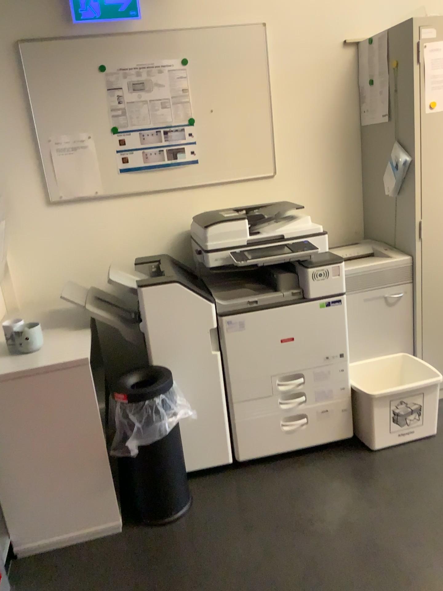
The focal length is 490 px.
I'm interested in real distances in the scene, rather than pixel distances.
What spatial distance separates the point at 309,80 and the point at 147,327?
1.60 meters

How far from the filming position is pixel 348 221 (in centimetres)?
284

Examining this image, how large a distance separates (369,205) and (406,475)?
4.71 ft

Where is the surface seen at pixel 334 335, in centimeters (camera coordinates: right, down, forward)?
(51, 21, 220)

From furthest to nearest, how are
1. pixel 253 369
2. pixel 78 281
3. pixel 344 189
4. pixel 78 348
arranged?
pixel 344 189
pixel 78 281
pixel 253 369
pixel 78 348

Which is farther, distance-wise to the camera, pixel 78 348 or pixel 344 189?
pixel 344 189

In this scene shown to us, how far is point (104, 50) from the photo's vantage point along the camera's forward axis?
2328mm

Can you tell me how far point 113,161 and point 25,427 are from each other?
1341mm

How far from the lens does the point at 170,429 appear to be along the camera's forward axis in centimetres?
197

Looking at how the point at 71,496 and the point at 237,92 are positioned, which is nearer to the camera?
the point at 71,496

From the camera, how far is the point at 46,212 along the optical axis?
2.47 meters

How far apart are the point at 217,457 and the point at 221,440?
81 mm

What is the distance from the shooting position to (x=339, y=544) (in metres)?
1.80

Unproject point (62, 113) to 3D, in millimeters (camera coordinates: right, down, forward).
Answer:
(-761, -846, 2361)

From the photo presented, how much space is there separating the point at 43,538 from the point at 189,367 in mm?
858

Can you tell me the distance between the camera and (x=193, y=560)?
180 centimetres

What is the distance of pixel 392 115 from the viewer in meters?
2.43

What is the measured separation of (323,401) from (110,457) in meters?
0.99

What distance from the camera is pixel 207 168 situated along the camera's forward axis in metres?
2.59

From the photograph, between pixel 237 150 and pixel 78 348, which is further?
pixel 237 150

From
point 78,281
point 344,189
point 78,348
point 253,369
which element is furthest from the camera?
point 344,189

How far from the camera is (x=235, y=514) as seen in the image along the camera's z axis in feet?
6.57

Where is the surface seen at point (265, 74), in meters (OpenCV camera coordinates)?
(0.23, -1.11, 2.54)
